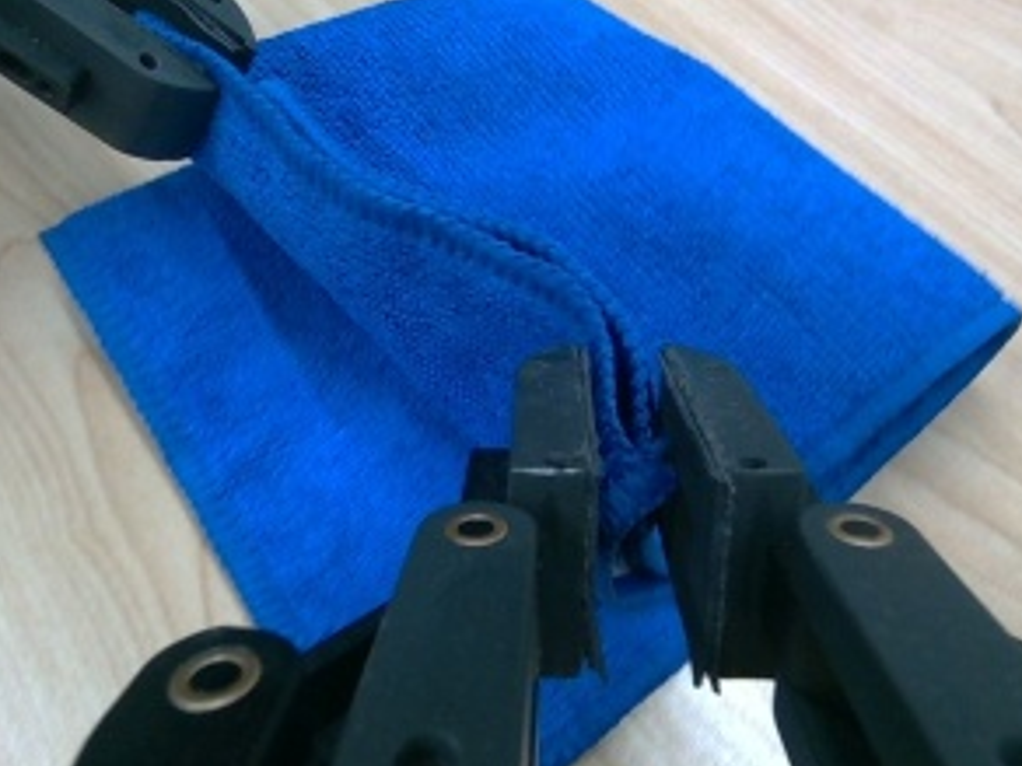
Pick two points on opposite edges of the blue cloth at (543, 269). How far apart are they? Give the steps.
Real size ≈ 15.4 cm
Opposite edges: (128, 382), (858, 185)
Size in the image = √((858 - 128)² + (382 - 185)²) = 756 px
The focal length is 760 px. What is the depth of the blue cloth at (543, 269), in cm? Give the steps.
Distance from the camera = focal length × real size / size in the image = 760 × 15.4 / 756 = 15.5 cm
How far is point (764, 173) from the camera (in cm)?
15.7
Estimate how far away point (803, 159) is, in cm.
15.9
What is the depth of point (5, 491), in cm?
15.2
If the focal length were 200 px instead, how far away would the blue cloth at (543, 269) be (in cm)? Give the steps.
Distance from the camera = focal length × real size / size in the image = 200 × 15.4 / 756 = 4.1 cm
